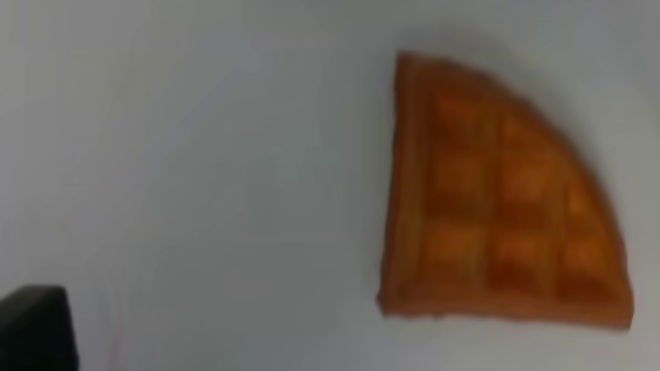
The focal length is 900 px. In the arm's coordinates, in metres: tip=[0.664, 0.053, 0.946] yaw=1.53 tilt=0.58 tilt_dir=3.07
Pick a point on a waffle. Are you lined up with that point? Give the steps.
Waffle: pixel (502, 230)
Spot straight below the gripper: (421, 317)
Error right in the image ≈ 0.024 m
Error up in the image ≈ 0.026 m
Image right, in the arm's axes = (cos(yaw), sin(yaw)) = (cos(1.53), sin(1.53)) = (0.041, 0.999)
Image up, in the arm's axes = (-sin(yaw), cos(yaw)) = (-0.999, 0.041)
Move = error right · image right + error up · image up = 0.024 · (0.041, 0.999) + 0.026 · (-0.999, 0.041) = (-0.025, 0.025) m
Goal = tip + move = (0.664, 0.053) + (-0.025, 0.025) = (0.639, 0.078) m
Length of the move = √((-0.025)² + 0.025²) = 0.035 m
Lined up (within 0.02 m)? 0.035 ≥ 0.02, so no
